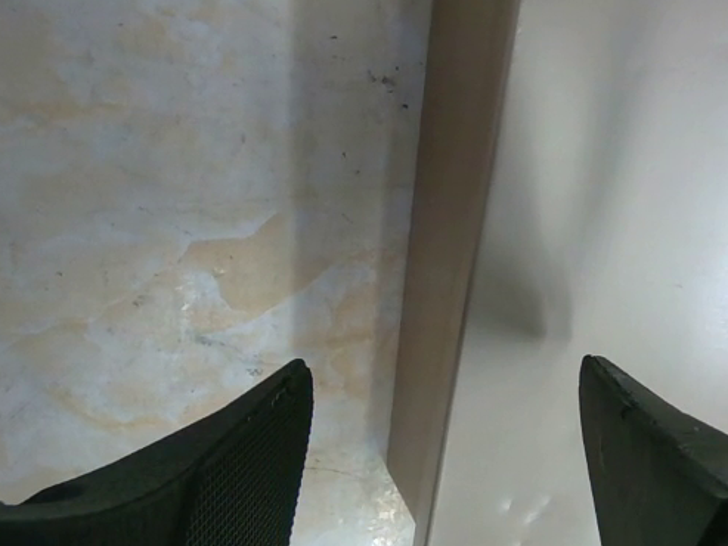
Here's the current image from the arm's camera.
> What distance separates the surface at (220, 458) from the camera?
91 millimeters from the camera.
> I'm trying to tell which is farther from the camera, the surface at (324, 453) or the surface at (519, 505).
The surface at (324, 453) sits farther back.
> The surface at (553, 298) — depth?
155 millimeters or so.
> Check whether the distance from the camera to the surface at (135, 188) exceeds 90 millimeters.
yes
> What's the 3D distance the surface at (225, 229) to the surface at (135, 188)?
They're about 26 millimeters apart.
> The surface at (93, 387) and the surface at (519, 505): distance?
Around 130 millimeters, point to point.
